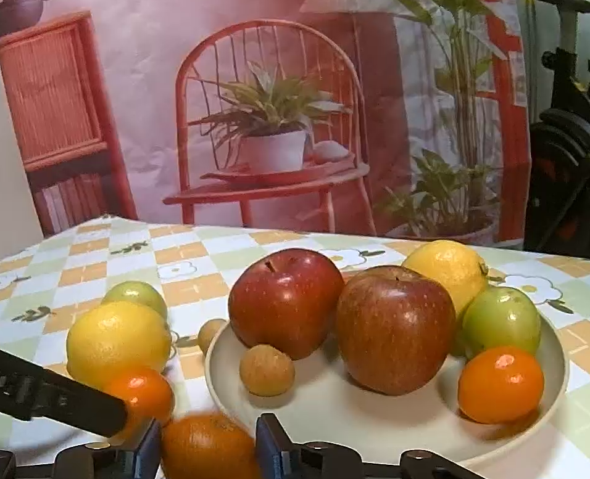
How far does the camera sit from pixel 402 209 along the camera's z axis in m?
1.10

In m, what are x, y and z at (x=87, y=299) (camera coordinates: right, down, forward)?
(-0.190, 0.053, 0.393)

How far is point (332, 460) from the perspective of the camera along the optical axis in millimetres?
88

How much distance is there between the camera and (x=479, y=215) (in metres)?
1.16

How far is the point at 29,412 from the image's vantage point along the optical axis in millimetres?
122

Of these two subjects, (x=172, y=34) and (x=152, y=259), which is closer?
(x=152, y=259)

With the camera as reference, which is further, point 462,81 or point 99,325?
point 462,81

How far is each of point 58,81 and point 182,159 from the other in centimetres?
30.9

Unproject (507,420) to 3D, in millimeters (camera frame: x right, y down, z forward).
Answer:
(100, 76, 182)

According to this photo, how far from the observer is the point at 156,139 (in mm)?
896

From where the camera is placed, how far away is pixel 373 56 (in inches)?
38.33

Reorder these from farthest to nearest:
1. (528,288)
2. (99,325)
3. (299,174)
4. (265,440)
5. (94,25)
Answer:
(299,174) > (94,25) > (528,288) > (99,325) > (265,440)

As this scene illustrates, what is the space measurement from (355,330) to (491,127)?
1.07 m

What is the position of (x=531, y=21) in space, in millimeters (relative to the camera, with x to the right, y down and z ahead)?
(688, -636, 1078)

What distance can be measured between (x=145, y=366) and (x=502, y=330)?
18.6 cm

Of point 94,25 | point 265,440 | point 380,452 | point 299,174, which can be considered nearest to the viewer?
point 265,440

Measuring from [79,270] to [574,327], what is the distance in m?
0.48

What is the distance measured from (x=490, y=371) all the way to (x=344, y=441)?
0.07 m

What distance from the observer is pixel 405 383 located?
0.671ft

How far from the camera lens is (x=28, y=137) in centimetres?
81.2

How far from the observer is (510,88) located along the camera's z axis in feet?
3.54

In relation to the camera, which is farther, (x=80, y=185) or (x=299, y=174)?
(x=299, y=174)

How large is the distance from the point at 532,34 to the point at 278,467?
137.5 centimetres
